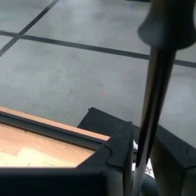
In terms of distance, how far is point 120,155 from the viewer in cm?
6.6

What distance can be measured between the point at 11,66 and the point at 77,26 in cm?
81.7

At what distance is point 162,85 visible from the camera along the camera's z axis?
2.29 inches

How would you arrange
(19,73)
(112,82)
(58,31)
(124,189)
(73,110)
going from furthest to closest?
(58,31), (19,73), (112,82), (73,110), (124,189)

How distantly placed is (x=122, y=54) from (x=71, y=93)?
63.5 centimetres

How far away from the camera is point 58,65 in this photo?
70.38 inches

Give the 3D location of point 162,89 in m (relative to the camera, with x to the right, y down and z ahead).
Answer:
(0.021, -0.003, 0.060)

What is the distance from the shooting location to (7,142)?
0.402 metres

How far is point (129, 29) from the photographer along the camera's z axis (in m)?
2.011

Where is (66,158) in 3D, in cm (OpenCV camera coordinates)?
(-5.8, 11.5, 36.4)

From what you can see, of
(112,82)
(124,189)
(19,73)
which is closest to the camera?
(124,189)

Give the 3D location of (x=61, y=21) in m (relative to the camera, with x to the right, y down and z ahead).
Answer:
(-0.413, -0.893, 2.246)

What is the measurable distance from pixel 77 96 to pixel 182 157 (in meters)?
1.491

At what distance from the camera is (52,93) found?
159.5cm

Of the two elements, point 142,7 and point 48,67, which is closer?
point 48,67

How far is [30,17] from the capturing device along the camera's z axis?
2369 millimetres

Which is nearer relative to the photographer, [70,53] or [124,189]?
[124,189]

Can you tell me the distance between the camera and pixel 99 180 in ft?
0.112

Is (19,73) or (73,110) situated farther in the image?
(19,73)

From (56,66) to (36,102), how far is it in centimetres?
41.7

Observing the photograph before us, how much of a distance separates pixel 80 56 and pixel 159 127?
1.803m

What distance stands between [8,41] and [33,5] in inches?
29.62

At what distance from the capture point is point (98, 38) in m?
1.975
